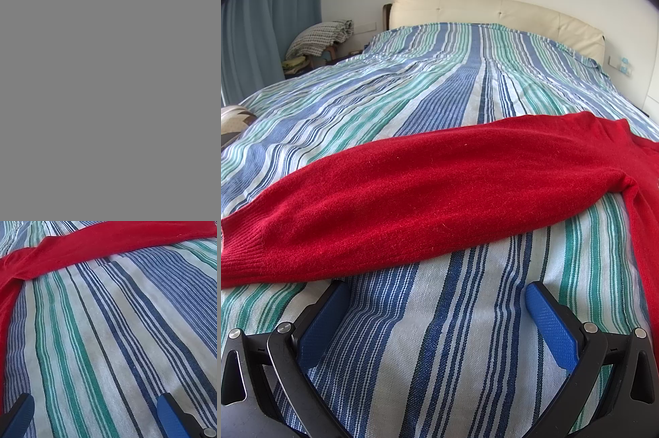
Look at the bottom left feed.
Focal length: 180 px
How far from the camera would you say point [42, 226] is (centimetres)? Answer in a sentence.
I'd say 51.0 centimeters.
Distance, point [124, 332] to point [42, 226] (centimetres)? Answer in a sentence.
It comes to 53.6 centimeters.
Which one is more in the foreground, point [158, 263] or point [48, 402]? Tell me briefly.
Should be point [48, 402].
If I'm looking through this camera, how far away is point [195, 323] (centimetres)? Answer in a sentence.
That's 14.8 centimeters.
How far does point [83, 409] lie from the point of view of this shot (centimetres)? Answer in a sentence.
It's about 13.3 centimeters away.
